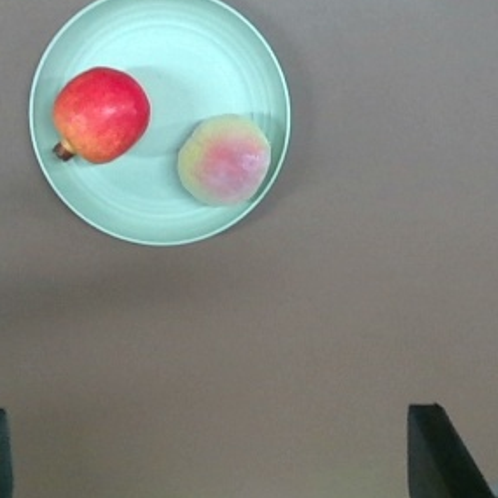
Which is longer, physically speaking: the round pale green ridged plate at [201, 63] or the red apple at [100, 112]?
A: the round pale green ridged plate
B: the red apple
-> A: the round pale green ridged plate
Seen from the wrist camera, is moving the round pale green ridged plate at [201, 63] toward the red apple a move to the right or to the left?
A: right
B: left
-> B: left
